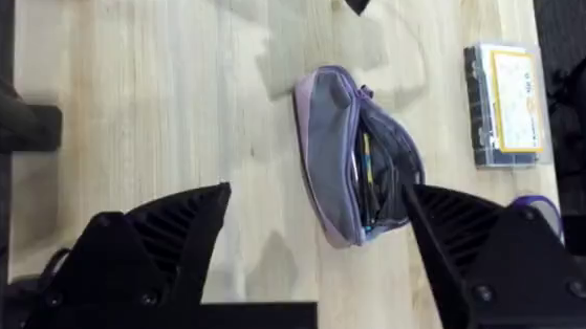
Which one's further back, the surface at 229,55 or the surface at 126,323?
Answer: Of the surface at 229,55 and the surface at 126,323, the camera is farther from the surface at 229,55.
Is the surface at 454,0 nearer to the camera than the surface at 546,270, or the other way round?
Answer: Comparing how far the surface at 546,270 and the surface at 454,0 are from the camera, the nearer is the surface at 546,270.
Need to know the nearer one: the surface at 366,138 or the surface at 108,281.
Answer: In the depth comparison of the surface at 366,138 and the surface at 108,281, the closer one is the surface at 108,281.
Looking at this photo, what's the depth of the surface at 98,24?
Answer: The scene depth at the surface at 98,24 is 42.8 centimetres.
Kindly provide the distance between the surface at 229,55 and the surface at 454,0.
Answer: The segment joining the surface at 229,55 and the surface at 454,0 has a length of 38.6 centimetres.
